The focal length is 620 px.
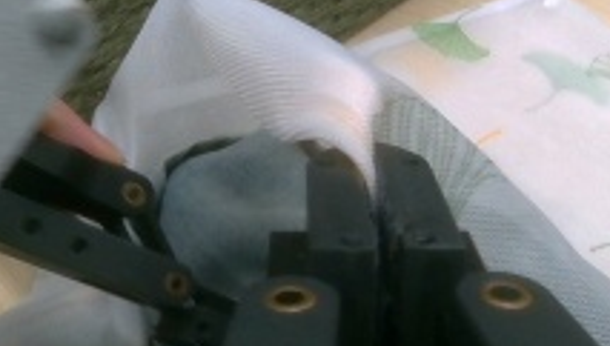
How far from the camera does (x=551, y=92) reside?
361mm

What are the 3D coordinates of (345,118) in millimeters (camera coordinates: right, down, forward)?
(8, -11, 125)

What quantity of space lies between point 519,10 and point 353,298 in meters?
0.38

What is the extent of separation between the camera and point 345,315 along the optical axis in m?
0.08

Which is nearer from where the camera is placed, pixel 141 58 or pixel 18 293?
pixel 141 58

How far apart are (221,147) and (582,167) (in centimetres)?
23.9

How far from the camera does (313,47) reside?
14.7cm

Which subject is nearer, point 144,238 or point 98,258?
point 98,258

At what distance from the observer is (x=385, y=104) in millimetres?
141

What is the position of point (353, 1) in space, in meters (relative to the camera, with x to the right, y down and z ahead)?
(0.029, -0.102, 0.365)

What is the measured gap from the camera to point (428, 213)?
8.8 cm

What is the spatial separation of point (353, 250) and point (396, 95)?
7.5 centimetres

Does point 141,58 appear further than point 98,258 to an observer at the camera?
Yes

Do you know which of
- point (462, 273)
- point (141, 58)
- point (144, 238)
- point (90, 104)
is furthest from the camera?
point (90, 104)

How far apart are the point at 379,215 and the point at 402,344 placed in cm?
1.9

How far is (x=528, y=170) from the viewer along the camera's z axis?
1.060 ft

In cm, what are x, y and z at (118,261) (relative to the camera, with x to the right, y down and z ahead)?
(-3.7, 1.8, 12.6)

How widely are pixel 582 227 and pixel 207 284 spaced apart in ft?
0.72

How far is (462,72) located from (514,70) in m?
0.03

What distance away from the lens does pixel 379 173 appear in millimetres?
105

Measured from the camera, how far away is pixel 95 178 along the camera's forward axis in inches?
5.30

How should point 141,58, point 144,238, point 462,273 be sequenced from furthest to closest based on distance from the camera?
point 141,58, point 144,238, point 462,273

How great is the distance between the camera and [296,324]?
66mm
